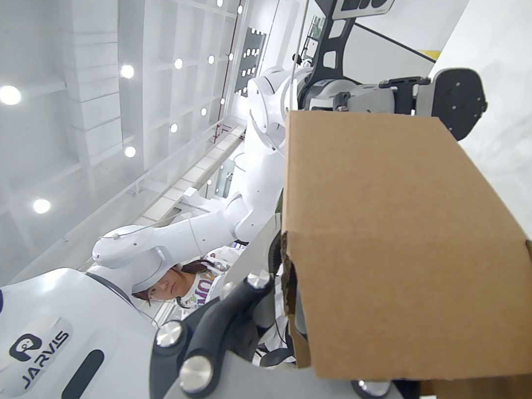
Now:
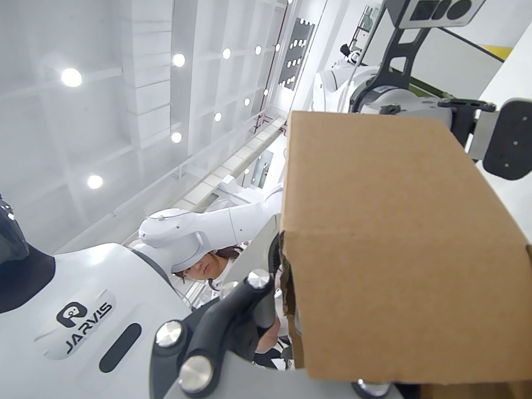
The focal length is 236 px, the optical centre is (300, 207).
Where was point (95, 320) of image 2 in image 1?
[51, 351]
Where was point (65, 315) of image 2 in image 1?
[18, 349]
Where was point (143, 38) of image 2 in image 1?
[86, 50]
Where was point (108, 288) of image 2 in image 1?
[63, 315]
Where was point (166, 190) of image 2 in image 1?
[122, 209]
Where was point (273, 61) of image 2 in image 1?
[227, 70]
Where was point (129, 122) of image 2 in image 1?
[75, 139]
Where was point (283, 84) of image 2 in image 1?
[239, 93]
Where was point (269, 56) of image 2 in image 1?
[223, 66]
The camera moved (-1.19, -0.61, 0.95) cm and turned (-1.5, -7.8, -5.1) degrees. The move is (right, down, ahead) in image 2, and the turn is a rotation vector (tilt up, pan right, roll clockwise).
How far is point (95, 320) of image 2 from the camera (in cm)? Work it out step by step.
In image 1: (51, 351)
Lens distortion: too large to triangulate
Depth ≈ 28.8 cm
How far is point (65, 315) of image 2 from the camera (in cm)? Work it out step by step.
In image 1: (18, 349)
Lens distortion: too large to triangulate
Depth ≈ 27.6 cm
